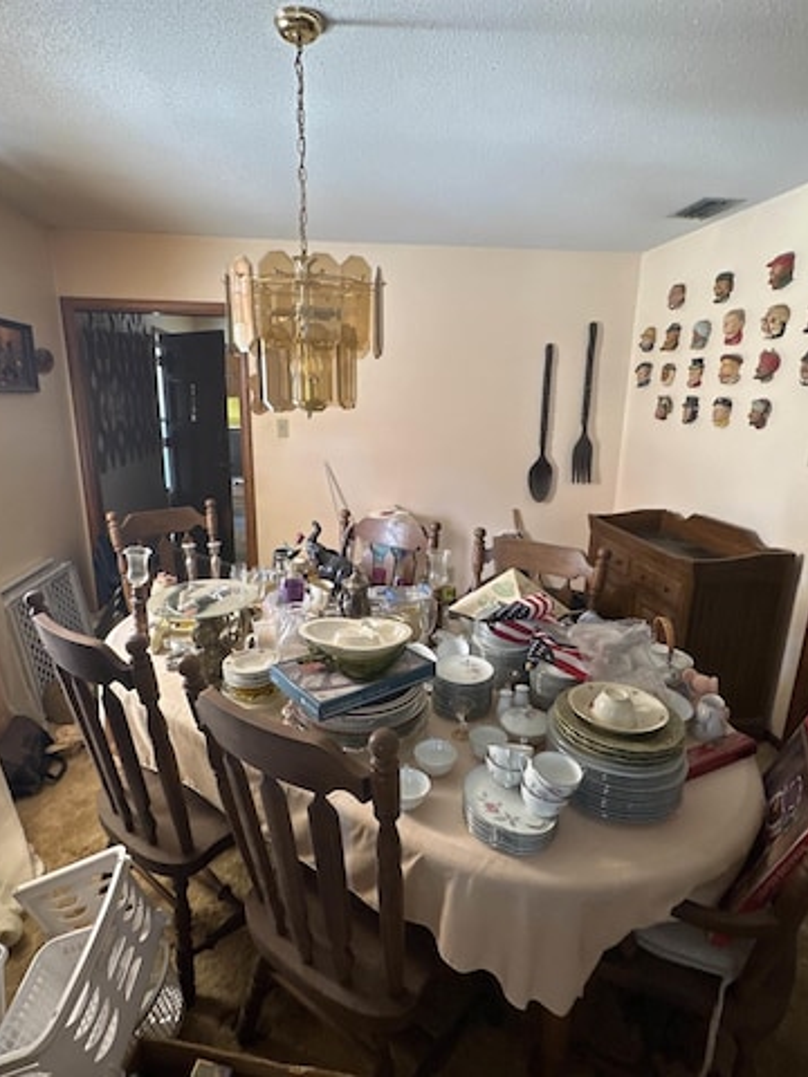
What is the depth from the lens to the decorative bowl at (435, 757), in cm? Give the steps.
Edges: (412, 755), (459, 755)
Actual size across the line of sight ≈ 9.3 cm
Size in pixels = 459 − 412 = 47 px
Focal length ≈ 540 px
Depth = focal length × actual size / size in pixels = 540 × 9.3 / 47 = 106.9 cm
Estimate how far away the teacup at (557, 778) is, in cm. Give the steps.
Edges: (522, 776), (583, 776)
Actual size across the line of sight ≈ 11.0 cm
Size in pixels = 583 − 522 = 61 px
Depth = focal length × actual size / size in pixels = 540 × 11.0 / 61 = 97.4 cm
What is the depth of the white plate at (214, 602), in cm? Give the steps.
Edges: (160, 603), (256, 595)
Actual size across the line of sight ≈ 30.2 cm
Size in pixels = √((256 − 160)² + (603 − 595)²) = 96 px
Depth = focal length × actual size / size in pixels = 540 × 30.2 / 96 = 169.9 cm
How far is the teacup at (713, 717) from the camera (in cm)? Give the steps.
Edges: (711, 693), (711, 740)
Actual size across the line of sight ≈ 10.1 cm
Size in pixels = 740 − 693 = 47 px
Depth = focal length × actual size / size in pixels = 540 × 10.1 / 47 = 116.0 cm
